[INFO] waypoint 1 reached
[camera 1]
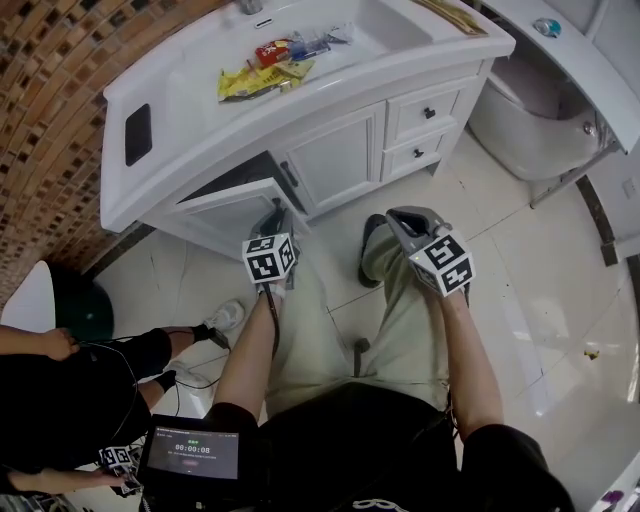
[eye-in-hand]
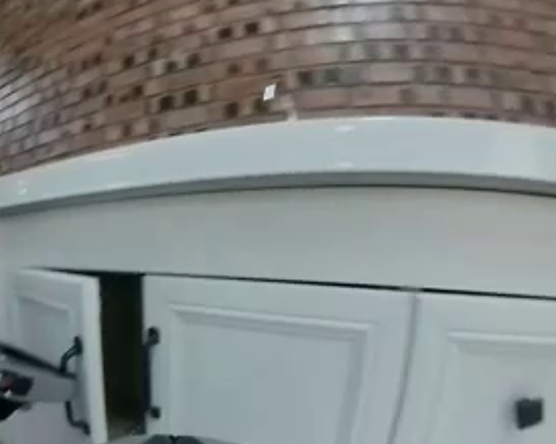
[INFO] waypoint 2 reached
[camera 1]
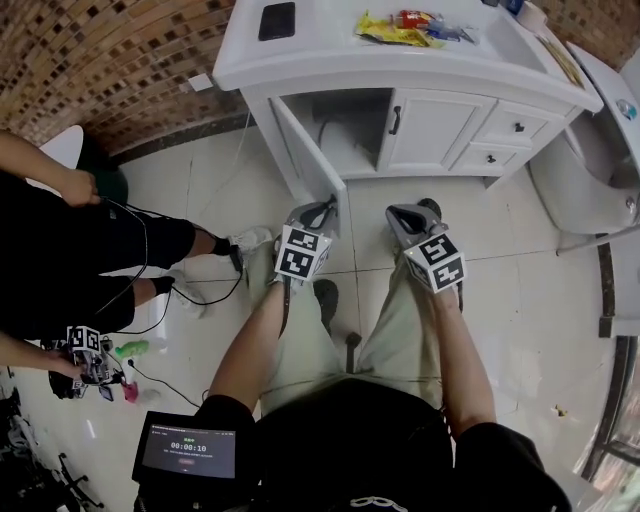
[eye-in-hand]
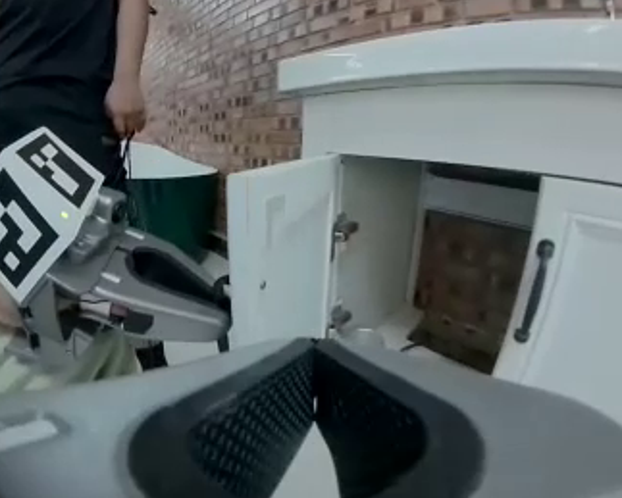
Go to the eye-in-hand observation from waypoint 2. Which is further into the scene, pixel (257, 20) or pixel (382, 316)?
Between pixel (257, 20) and pixel (382, 316), the object deeper in the scene is pixel (257, 20).
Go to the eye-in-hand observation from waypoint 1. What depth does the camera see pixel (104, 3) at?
Pixel (104, 3) appears at a camera distance of 92.1 centimetres.
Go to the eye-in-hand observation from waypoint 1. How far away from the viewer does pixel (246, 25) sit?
From the look of it, pixel (246, 25) is 84.4 centimetres from the camera.
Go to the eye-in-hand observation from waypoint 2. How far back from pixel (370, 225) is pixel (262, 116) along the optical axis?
Along the optical axis, pixel (262, 116) is offset behind pixel (370, 225) by 60.2 centimetres.
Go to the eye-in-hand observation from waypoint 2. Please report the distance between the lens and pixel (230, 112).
The camera is separated from pixel (230, 112) by 133.8 centimetres.
